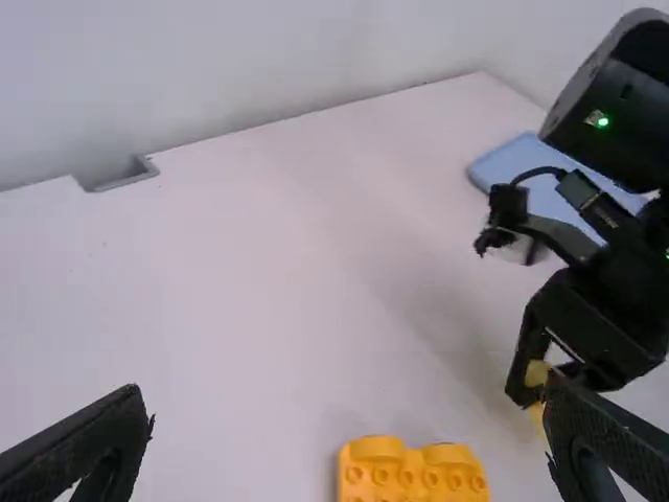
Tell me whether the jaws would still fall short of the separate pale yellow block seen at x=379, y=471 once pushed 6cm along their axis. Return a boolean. true
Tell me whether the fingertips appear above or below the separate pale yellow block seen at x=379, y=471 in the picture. above
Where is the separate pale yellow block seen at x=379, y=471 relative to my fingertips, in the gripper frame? right by 2.1cm, down by 14.5cm, forward by 8.7cm
